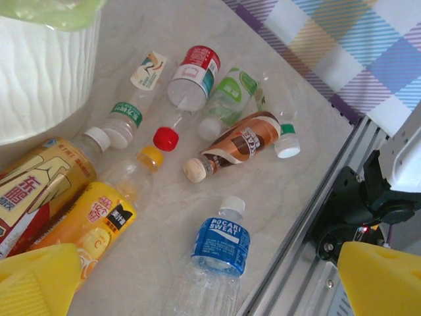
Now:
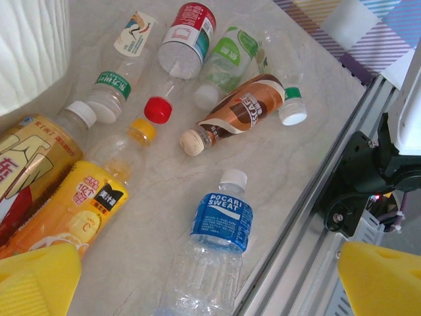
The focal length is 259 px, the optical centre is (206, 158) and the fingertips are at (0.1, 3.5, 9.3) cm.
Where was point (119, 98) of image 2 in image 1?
[132, 126]
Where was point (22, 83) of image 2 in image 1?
[52, 111]
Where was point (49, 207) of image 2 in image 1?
[64, 223]
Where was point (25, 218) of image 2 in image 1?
[41, 233]
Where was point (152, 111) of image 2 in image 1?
[160, 139]
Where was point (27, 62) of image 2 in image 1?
[61, 93]
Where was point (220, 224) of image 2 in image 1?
[221, 246]
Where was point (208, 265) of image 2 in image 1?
[208, 286]
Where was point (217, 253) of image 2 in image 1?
[217, 274]
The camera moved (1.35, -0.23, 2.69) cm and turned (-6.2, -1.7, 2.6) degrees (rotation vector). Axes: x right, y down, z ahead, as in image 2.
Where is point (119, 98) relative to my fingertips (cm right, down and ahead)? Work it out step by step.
In image 1: (132, 126)
Lens distortion: small
Without the rotation = (132, 126) rotated by (6.2, 1.7, -2.6) degrees = (137, 101)
Parallax in x = 137 - 119 = 18 px
Pixels from centre = 137 - 206 = -69 px
Depth = (focal length × move right - pixels from centre × move ahead) / parallax = (259 × 1.35 - (-69) × 2.69) / 18 = (349.65 - (-185.61)) / 18 = 535.26 / 18 = 29.7 cm
Right of the camera = (x - centre x) × depth / focal length = (119 - 206) × 29.7 / 259 = -10.0 cm
Down from the camera = (y - centre y) × depth / focal length = (98 - 158) × 29.7 / 259 = -6.9 cm
From the fingertips = (right, down, depth) - fingertips = (-10.0, -6.9, 29.7) - (0.1, 3.5, 9.3) = (-10.1, -10.4, 20.4) cm
If I closed now, would that point be between the fingertips? no
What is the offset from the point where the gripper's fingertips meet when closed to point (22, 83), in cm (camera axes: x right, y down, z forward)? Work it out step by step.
In image 1: (52, 111)
Lens distortion: small
Without the rotation = (52, 111) rotated by (6.2, 1.7, -2.6) degrees = (56, 89)
Parallax in x = 56 - 22 = 34 px
Pixels from centre = 56 - 206 = -150 px
Depth = (focal length × move right - pixels from centre × move ahead) / parallax = (259 × 1.35 - (-150) × 2.69) / 34 = (349.65 - (-403.5)) / 34 = 753.15 / 34 = 22.2 cm
Right of the camera ≈ -16.0 cm
Down from the camera ≈ -6.5 cm
From the fingertips = (right, down, depth) - fingertips = (-16.0, -6.5, 22.2) - (0.1, 3.5, 9.3) = (-16.1, -10.0, 12.9) cm
If I closed now, would that point be between the fingertips? no
